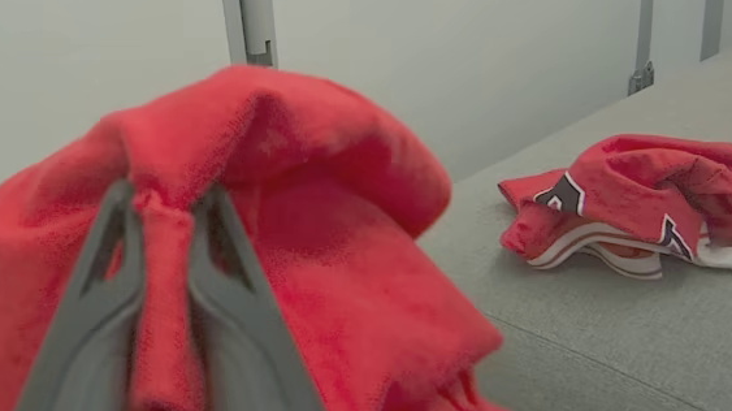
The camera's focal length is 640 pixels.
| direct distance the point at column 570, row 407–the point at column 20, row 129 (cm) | 53 |
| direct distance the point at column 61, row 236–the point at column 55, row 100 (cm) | 59 |
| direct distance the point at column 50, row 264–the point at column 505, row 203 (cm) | 61 |
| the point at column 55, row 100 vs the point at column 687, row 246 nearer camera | point at column 687, row 246 |
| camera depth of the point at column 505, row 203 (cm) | 68 |
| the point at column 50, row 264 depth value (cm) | 10 |
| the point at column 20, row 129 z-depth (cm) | 59 |
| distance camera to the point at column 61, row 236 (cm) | 10 |
